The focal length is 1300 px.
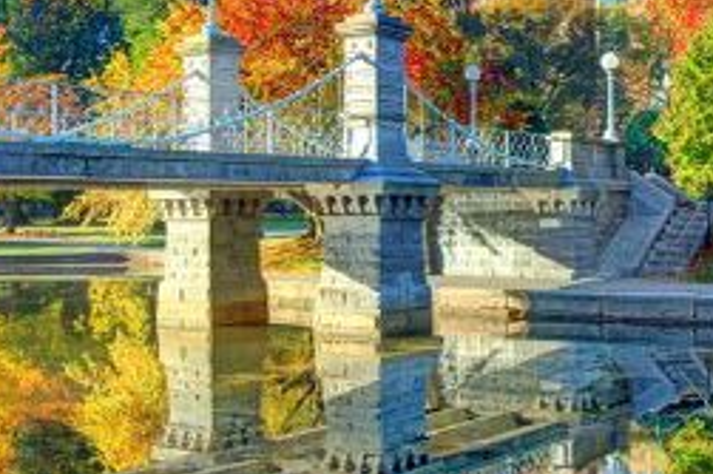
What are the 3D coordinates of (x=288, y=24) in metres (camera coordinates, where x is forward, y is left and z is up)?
(34.55, 1.74, 5.59)

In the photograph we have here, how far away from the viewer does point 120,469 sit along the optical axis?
13287 millimetres

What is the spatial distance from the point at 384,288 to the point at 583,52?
1413 inches

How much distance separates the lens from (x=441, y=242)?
1244 inches

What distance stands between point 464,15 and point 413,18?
10.6 m

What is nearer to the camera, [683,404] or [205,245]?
[683,404]

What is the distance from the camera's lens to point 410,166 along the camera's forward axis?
23409 mm

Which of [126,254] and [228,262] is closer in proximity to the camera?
[228,262]

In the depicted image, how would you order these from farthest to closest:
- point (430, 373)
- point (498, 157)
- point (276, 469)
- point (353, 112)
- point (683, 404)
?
point (498, 157) > point (353, 112) > point (430, 373) > point (683, 404) > point (276, 469)

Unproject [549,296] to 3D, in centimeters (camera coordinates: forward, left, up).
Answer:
(2548, -382, -118)

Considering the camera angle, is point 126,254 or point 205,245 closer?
point 205,245

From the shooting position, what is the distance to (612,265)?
29.1m

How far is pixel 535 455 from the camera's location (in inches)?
518

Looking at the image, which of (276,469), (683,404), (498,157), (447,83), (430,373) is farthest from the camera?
(447,83)

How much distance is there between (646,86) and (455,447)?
4797 cm

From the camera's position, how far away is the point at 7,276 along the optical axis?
39.0 meters

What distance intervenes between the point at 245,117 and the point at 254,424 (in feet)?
26.4

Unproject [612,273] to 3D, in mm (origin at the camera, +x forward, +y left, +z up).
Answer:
(28850, -5749, -837)

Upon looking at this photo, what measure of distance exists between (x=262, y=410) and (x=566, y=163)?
14.6 metres

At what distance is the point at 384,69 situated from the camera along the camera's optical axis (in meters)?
22.7

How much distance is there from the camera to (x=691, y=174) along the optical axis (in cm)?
2863

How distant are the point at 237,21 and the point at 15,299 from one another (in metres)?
9.02

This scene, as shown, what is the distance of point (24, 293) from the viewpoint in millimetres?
33585
